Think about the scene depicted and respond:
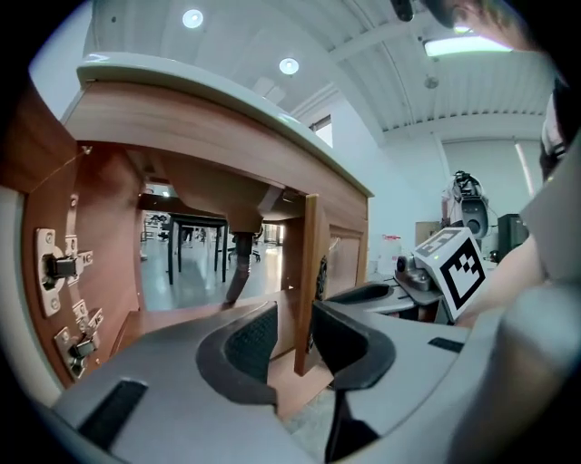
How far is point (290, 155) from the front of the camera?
171 mm

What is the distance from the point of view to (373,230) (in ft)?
7.970

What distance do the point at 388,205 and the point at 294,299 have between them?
2.664 meters

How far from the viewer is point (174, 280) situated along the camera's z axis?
27.92 inches

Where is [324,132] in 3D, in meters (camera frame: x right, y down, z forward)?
(1.051, -3.303, 3.822)

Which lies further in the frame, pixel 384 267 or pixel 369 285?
pixel 384 267

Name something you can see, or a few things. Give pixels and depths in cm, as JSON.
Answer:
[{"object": "drain pipe", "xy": [239, 267], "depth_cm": 30.2}]

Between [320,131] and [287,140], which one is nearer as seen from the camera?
[287,140]

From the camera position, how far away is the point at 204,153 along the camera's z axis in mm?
103

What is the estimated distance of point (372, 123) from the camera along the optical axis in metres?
1.788

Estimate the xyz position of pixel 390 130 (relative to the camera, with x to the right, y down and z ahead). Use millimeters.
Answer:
(2010, -2125, 2039)

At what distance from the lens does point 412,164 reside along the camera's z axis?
1863 millimetres

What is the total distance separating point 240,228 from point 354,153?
3433 millimetres

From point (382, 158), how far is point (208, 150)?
323.8 centimetres

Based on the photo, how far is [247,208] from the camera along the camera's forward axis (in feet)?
0.861

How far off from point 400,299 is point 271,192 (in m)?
0.235

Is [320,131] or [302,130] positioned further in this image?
[320,131]

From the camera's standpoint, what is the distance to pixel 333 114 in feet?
10.191
